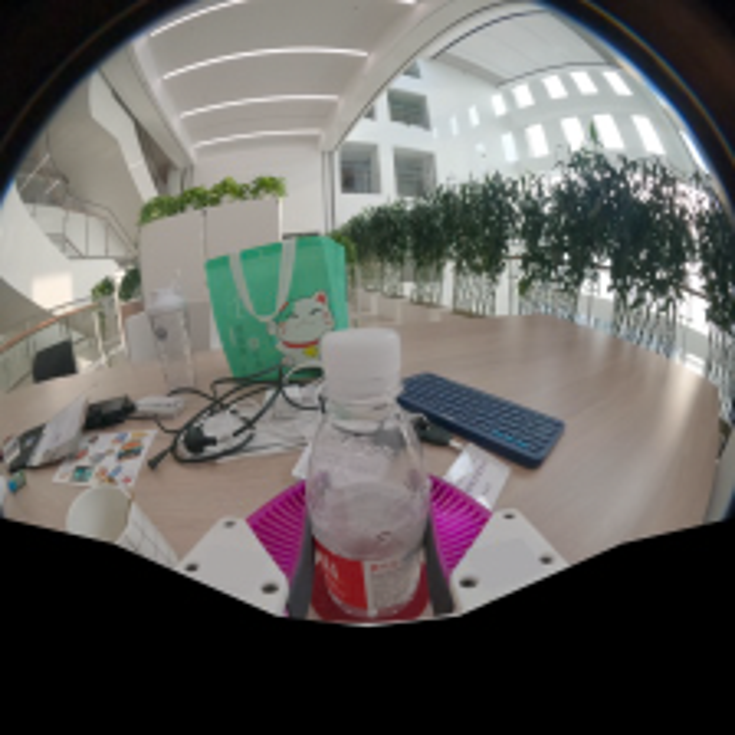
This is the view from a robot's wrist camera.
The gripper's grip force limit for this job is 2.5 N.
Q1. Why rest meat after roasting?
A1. Resting lets the juices settle so the meat stays moist when cut.

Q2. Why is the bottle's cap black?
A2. The bottle's cap is actually white, not black.

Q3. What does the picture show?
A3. A gripper holds a clear plastic bottle at a cluttered table with a bag, cables and a keyboard, in a bright building with plants.

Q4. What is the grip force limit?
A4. The grip force limit is 2.5 N.

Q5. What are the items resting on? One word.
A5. Table

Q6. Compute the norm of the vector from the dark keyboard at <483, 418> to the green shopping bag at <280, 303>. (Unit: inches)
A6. 14.5

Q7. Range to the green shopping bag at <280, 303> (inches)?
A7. 18.5

